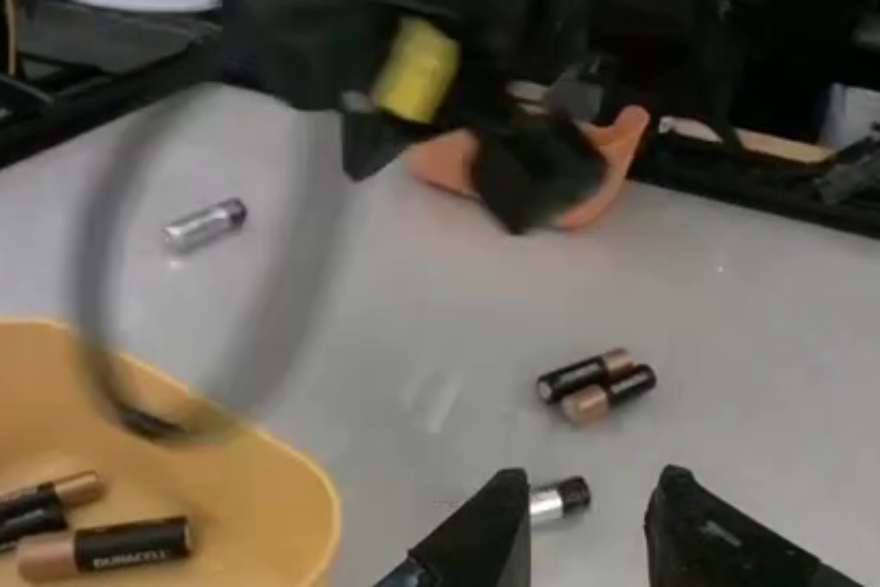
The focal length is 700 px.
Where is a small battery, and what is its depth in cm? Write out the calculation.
Position in the image: (213, 221)
Edge pixels: (166, 243), (244, 208)
Size in pixels = √((244 - 166)² + (243 - 208)²) = 85 px
Physical size ≈ 5.1 cm
Depth = focal length · physical size / size in pixels = 700 · 5.1 / 85 = 42.0 cm
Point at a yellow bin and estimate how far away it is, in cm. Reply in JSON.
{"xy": [13, 433], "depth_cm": 23.9}
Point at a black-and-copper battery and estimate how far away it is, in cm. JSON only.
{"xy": [609, 365], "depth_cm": 32.3}
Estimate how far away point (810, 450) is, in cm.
31.4
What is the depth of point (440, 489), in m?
0.271
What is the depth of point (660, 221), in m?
0.472
